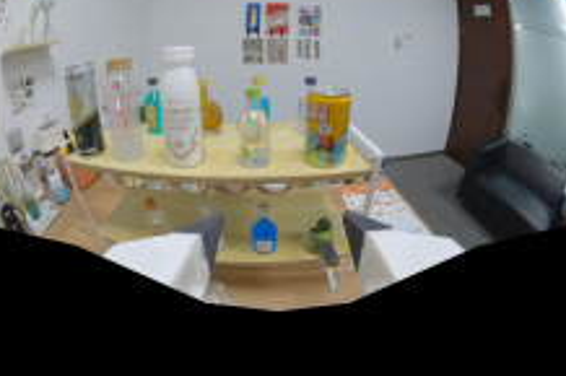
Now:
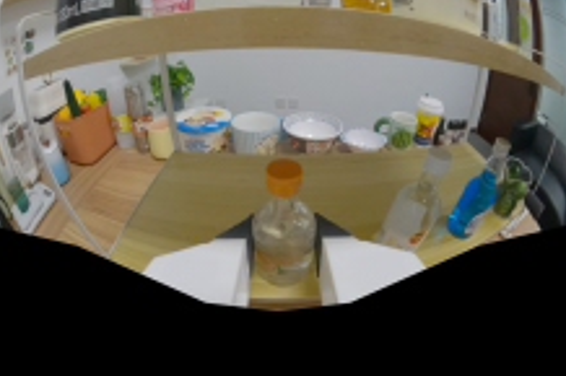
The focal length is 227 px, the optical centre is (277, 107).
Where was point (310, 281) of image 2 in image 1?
hidden
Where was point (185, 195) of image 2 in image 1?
[134, 209]
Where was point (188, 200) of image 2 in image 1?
[135, 211]
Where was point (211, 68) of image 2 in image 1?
hidden
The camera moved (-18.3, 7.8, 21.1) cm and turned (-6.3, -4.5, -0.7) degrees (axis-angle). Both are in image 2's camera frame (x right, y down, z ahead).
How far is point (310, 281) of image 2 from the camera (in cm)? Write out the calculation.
In image 1: hidden, so can't triangulate
Estimated depth ≈ 12.8 cm
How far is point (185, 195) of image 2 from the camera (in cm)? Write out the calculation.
In image 1: (134, 209)
Lens distortion: too large to triangulate
Estimated depth ≈ 21.4 cm
